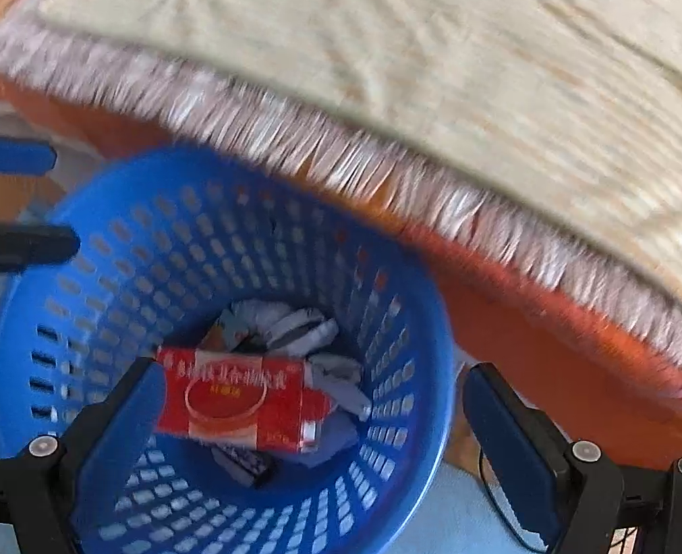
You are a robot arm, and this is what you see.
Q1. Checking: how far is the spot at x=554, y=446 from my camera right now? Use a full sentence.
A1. The depth of the spot at x=554, y=446 is 0.075 metres.

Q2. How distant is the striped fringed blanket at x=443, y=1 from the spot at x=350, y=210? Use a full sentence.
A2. The Euclidean distance from the spot at x=350, y=210 to the striped fringed blanket at x=443, y=1 measures 0.125 metres.

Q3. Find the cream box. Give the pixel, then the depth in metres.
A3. This photo doesn't show any cream box.

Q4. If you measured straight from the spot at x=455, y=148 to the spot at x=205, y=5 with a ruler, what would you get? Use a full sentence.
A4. Between the spot at x=455, y=148 and the spot at x=205, y=5, the distance is 0.151 metres.

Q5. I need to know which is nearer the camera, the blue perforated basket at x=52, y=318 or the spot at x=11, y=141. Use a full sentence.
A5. Out of the blue perforated basket at x=52, y=318 and the spot at x=11, y=141, closest to the camera is the spot at x=11, y=141.

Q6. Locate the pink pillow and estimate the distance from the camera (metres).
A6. I can't spot any pink pillow.

